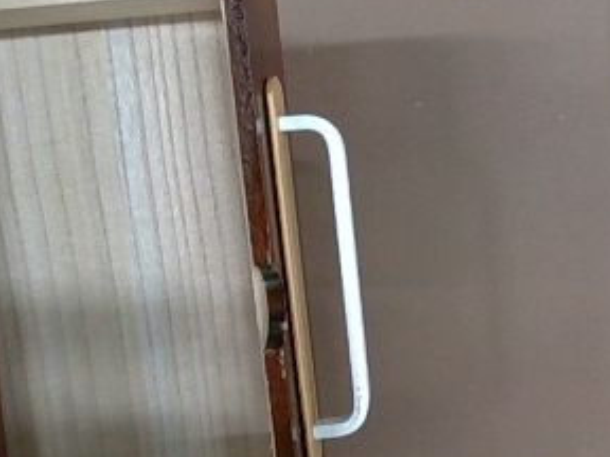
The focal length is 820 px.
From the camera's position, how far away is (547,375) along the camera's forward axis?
542mm

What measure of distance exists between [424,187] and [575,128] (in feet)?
0.349

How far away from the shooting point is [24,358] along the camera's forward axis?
0.464 meters

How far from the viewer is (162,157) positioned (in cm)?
43.9

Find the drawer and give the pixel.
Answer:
(115,286)

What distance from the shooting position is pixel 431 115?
1.771 ft

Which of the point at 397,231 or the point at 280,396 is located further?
the point at 397,231

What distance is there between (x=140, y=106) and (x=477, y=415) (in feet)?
0.990

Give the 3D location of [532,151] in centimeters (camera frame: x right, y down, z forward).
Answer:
(15.0, -5.1, 52.7)

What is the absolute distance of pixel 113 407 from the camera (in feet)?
1.514

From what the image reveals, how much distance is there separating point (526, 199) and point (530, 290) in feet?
0.203

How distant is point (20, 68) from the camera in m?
0.447

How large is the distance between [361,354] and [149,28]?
196 mm

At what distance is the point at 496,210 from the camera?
21.14 inches

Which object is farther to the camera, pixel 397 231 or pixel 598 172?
pixel 397 231

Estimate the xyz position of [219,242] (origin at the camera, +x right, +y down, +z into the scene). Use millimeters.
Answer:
(-43, 8, 440)

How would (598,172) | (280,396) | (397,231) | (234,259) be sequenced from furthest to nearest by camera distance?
(397,231), (598,172), (234,259), (280,396)

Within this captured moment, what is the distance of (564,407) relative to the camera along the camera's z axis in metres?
0.542
